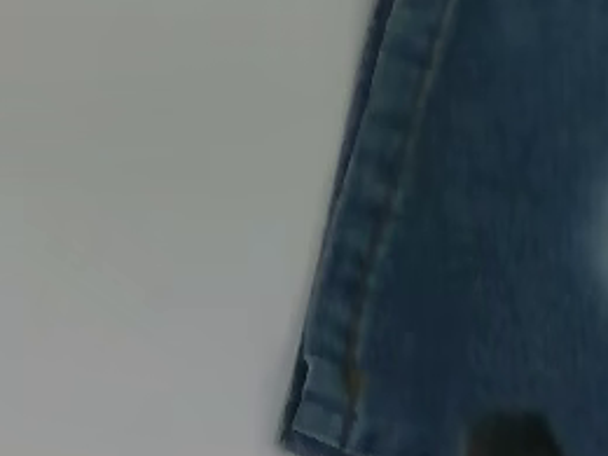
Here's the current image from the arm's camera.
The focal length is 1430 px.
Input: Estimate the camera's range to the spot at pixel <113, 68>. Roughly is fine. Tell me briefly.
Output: The distance between the lens and the spot at pixel <113, 68> is 0.45m.
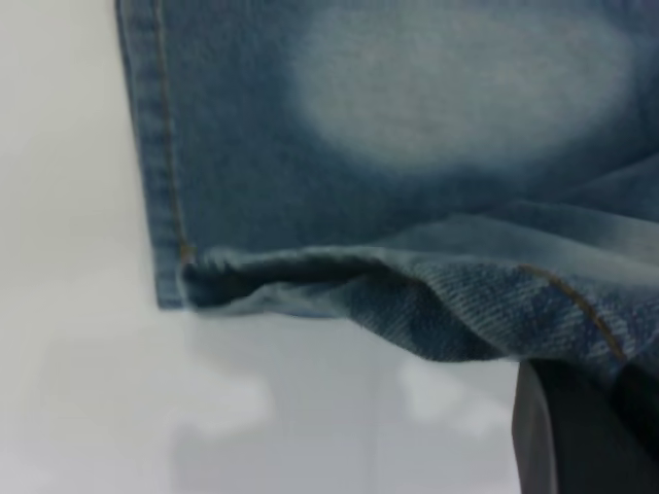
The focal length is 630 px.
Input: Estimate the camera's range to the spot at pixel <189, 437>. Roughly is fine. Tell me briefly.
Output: The distance between the lens and the spot at pixel <189, 437> is 0.29m.
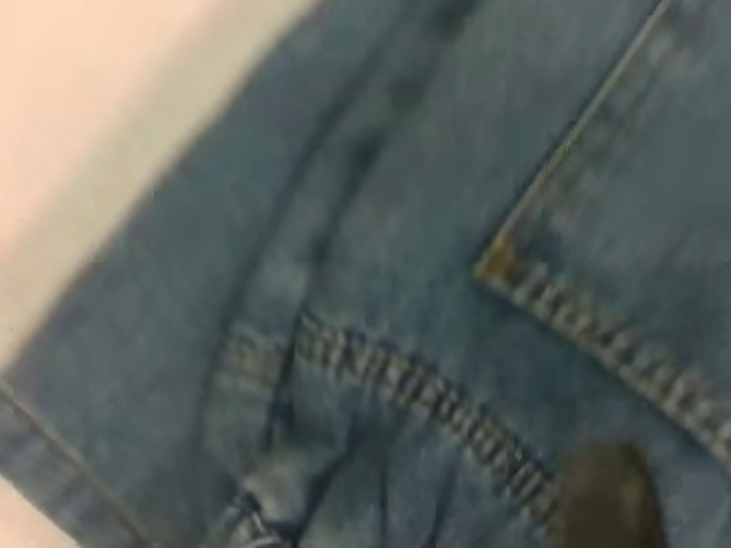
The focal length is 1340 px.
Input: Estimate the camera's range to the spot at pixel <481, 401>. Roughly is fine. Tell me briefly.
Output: The distance between the lens and the spot at pixel <481, 401> is 0.38m.
